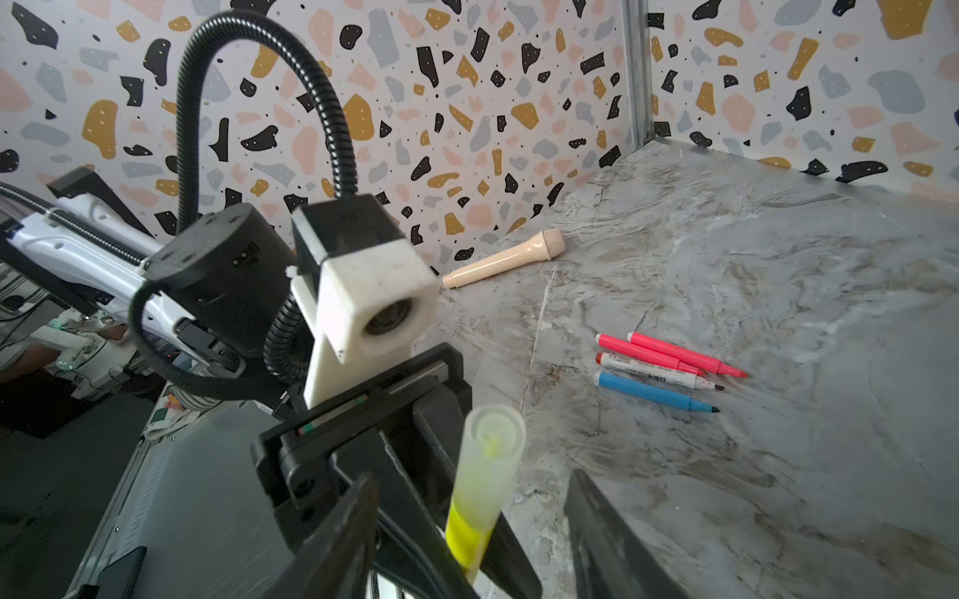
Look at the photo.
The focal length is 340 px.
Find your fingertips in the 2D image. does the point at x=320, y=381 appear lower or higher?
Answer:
higher
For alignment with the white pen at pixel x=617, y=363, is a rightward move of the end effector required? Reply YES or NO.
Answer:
YES
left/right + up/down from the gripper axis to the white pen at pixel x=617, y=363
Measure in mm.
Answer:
right by 172mm, then down by 159mm
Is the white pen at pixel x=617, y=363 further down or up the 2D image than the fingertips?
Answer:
up
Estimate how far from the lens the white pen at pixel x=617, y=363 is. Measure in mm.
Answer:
~405mm
